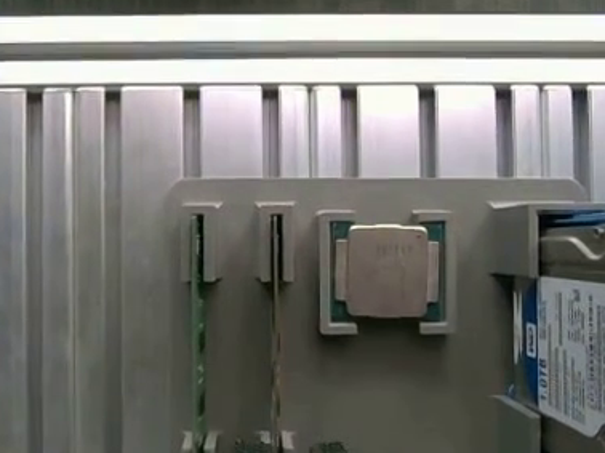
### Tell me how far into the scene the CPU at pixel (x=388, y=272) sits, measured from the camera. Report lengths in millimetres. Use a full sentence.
From the lens, the CPU at pixel (x=388, y=272) is about 300 millimeters away.

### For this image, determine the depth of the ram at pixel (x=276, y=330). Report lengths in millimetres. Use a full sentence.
The distance between the lens and the ram at pixel (x=276, y=330) is 297 millimeters.

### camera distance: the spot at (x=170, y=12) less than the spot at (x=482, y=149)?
no

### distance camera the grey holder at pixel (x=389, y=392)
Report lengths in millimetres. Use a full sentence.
In this image, the depth of the grey holder at pixel (x=389, y=392) is roughly 313 millimeters.

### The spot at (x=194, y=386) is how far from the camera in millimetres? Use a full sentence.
In camera coordinates, the spot at (x=194, y=386) has a depth of 285 millimeters.

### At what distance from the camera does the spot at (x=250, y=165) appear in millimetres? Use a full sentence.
The spot at (x=250, y=165) lies at roughly 317 millimeters from the camera.

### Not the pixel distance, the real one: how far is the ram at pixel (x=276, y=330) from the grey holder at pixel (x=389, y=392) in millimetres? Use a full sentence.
The grey holder at pixel (x=389, y=392) lies at a distance from the ram at pixel (x=276, y=330) of about 66 millimeters.

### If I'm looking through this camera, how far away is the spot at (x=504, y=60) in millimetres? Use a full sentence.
The spot at (x=504, y=60) sits 332 millimeters from the camera.

